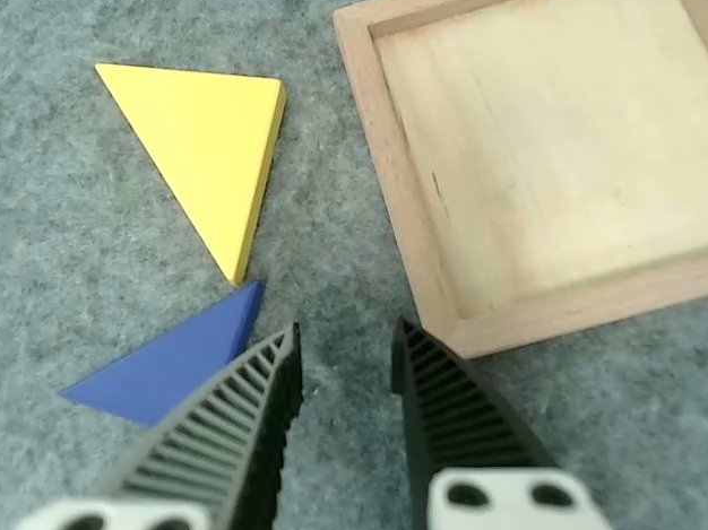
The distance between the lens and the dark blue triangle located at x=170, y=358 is 138 mm.
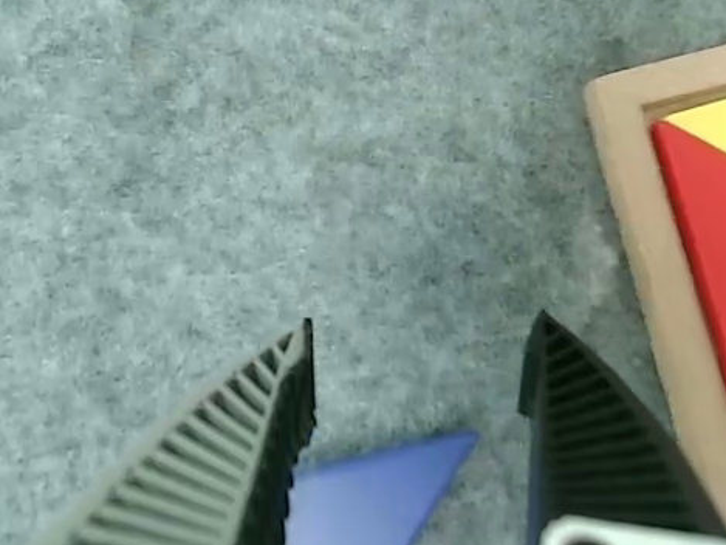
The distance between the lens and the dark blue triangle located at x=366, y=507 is 172 mm.
